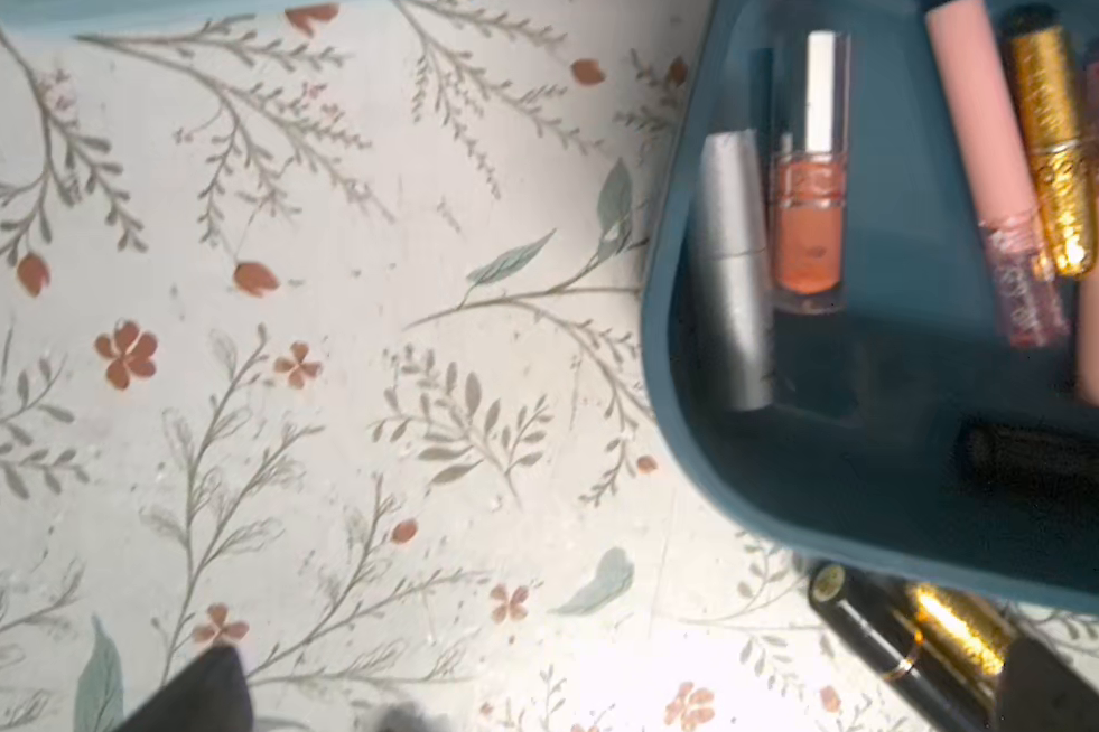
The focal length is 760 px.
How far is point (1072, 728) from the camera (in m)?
0.080
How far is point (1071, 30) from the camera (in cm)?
23.9
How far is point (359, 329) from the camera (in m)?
0.220
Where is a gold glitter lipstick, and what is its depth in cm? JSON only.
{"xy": [1045, 83], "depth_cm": 22.9}
